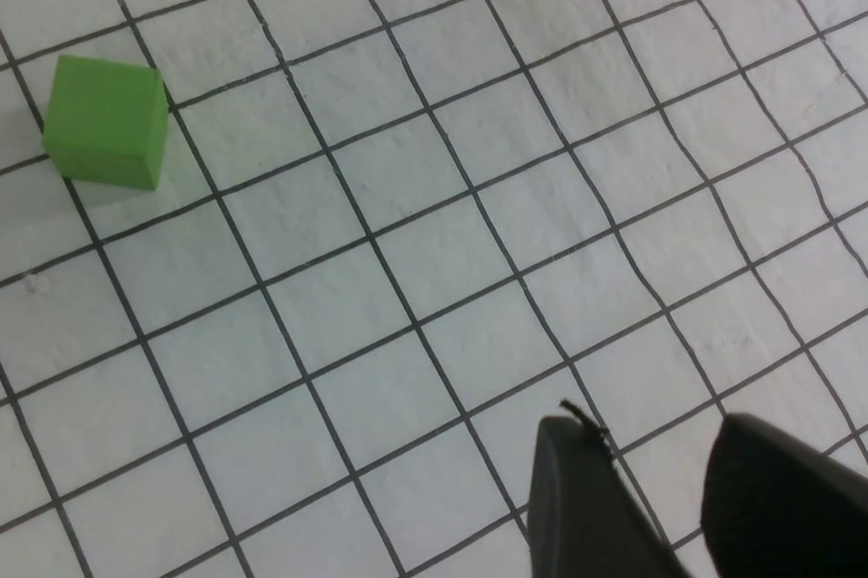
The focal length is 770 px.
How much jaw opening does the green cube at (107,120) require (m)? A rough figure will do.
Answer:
0.04 m
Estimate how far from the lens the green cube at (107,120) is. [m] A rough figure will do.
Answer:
0.27 m
